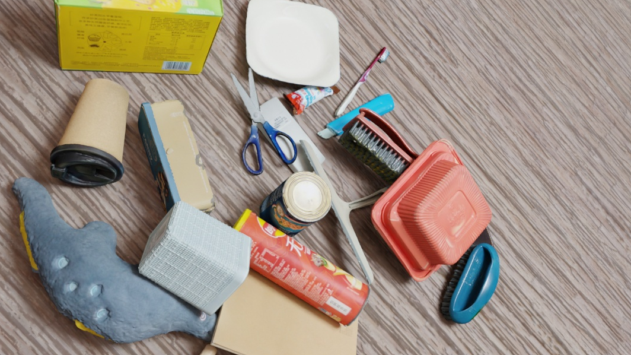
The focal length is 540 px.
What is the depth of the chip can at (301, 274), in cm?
78.2
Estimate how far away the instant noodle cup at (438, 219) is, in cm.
83.4
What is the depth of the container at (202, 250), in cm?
69.1
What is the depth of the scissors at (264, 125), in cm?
84.9
